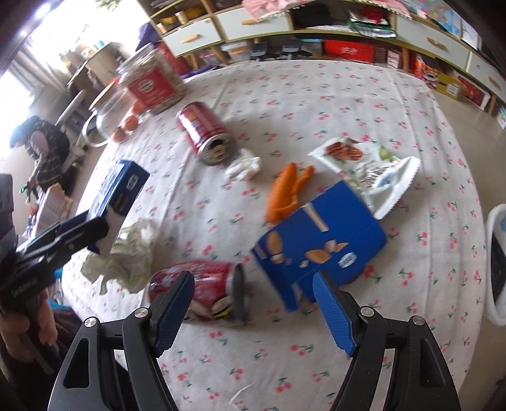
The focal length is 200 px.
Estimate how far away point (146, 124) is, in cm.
32.8
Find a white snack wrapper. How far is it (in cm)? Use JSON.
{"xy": [368, 168], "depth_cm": 16.8}
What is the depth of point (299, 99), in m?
0.230
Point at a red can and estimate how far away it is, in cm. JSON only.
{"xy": [202, 286], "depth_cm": 13.3}
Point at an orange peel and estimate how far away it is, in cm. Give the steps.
Pixel: (286, 190)
Edges: (271, 186), (298, 198)
Apparent size = √((298 - 271)² + (198 - 186)²) = 30 px
True size ≈ 2.8 cm
Depth = focal length · true size / apparent size = 200 · 2.8 / 30 = 18.7 cm
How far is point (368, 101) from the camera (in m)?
0.198
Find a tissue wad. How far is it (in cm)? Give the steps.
Pixel: (243, 164)
Edges: (235, 180), (254, 154)
Apparent size = √((254 - 235)² + (180 - 154)²) = 32 px
True size ≈ 3.4 cm
Depth = focal length · true size / apparent size = 200 · 3.4 / 32 = 21.2 cm
